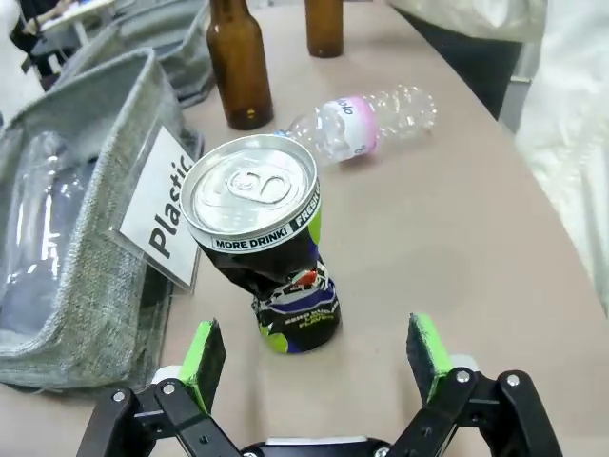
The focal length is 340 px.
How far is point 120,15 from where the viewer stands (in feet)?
4.837

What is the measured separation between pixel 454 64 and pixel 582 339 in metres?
0.613

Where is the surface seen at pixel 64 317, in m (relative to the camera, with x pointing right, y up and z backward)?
(-0.112, -0.038, -0.130)

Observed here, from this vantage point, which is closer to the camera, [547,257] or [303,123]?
[547,257]

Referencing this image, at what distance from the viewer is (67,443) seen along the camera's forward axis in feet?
0.565

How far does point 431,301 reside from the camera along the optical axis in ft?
0.746

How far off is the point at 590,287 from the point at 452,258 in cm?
13.2

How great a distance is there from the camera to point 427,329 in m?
0.119

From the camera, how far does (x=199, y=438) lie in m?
0.073

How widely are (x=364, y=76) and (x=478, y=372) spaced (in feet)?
1.350

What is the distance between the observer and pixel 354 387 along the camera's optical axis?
197 millimetres

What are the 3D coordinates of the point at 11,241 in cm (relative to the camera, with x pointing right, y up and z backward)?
(-31.1, -0.6, -27.2)

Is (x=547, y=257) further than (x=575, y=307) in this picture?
Yes

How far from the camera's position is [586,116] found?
22.1cm

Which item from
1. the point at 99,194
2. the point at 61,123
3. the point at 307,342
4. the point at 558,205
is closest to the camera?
the point at 99,194

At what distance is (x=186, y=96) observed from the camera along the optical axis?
0.403m

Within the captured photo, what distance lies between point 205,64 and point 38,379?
39.9 cm

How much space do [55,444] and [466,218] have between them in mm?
372

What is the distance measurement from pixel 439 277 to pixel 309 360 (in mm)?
110

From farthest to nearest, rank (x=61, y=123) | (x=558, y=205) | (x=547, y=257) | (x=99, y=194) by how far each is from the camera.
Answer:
(x=61, y=123), (x=558, y=205), (x=547, y=257), (x=99, y=194)

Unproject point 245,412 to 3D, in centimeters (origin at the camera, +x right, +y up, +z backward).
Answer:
(-3.7, -10.8, -19.1)

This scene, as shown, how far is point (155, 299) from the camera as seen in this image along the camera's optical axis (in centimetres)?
23.2

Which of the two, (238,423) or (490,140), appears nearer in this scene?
(238,423)
